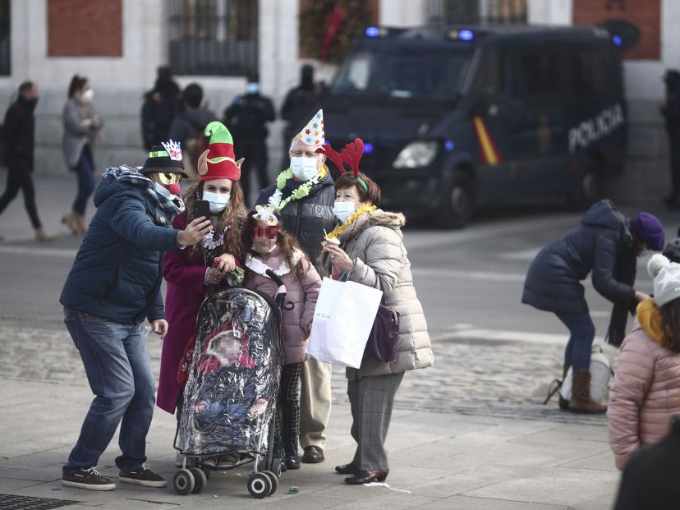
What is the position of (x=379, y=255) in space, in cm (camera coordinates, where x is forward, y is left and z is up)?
(1343, -18, 0)

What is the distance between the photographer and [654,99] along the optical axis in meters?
41.8

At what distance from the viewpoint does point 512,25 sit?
129ft

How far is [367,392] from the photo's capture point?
1357 centimetres

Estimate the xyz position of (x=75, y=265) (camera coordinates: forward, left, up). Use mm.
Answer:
(13095, 1188, -48)

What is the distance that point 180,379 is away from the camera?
532 inches

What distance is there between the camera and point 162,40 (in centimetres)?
4905

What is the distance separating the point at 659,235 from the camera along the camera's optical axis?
16.0 m

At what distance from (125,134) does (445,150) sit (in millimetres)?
15124

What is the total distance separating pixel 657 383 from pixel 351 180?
3134 millimetres

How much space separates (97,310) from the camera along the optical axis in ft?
42.6

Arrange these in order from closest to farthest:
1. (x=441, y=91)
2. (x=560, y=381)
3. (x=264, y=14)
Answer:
(x=560, y=381), (x=441, y=91), (x=264, y=14)

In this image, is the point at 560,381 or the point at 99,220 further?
the point at 560,381

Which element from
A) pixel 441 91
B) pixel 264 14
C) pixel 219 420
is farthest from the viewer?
pixel 264 14

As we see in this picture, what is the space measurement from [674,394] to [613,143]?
29.7 metres

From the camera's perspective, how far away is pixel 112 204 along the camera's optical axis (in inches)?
506

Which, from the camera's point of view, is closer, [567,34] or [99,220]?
[99,220]

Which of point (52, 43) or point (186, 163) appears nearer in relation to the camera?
point (186, 163)

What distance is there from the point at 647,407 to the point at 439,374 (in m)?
8.63

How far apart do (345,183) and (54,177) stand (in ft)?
118

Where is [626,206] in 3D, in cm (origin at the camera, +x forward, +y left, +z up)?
(4173, -409, 69)

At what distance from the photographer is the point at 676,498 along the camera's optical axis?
5791 millimetres

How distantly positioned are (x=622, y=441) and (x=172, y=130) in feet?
73.2
